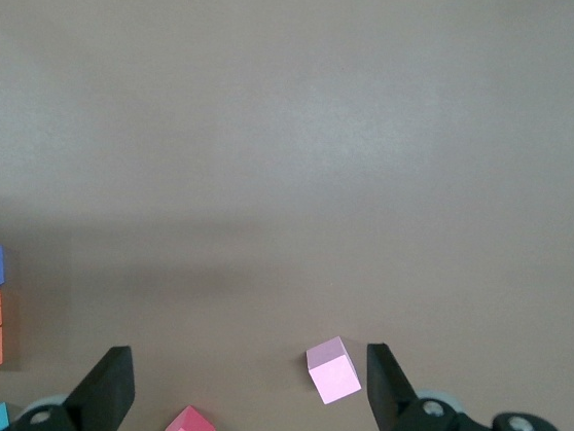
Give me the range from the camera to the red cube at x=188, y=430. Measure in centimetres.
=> 60.7
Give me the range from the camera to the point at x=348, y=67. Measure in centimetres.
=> 60.0
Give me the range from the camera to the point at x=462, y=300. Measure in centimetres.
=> 64.6
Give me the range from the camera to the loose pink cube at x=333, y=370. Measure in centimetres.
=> 59.3
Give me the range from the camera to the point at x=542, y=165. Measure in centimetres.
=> 62.3
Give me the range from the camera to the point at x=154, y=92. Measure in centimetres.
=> 59.8
